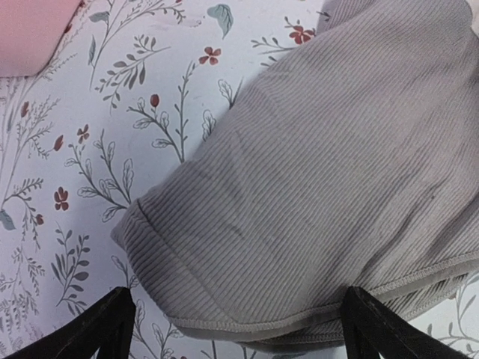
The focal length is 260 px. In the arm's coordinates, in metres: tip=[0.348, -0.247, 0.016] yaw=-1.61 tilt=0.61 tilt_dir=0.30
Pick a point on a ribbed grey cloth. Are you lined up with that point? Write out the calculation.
Ribbed grey cloth: at (333, 182)
Where the gripper would land if lowered straight down: (238, 304)
Error right in the picture ≈ 0.038 m
Error up in the picture ≈ 0.050 m
Picture right, in the arm's axes = (cos(yaw), sin(yaw)) = (cos(-1.61), sin(-1.61)) = (-0.039, -0.999)
Picture up, in the arm's axes = (-sin(yaw), cos(yaw)) = (0.999, -0.039)
Move = error right × picture right + error up × picture up = 0.038 × (-0.039, -0.999) + 0.050 × (0.999, -0.039) = (0.048, -0.040) m
New position = tip + move = (0.348, -0.247) + (0.048, -0.040) = (0.396, -0.287) m
Length of the move = √(0.048² + (-0.040)²) = 0.062 m
Lined up (within 0.02 m)? 0.062 ≥ 0.02, so no
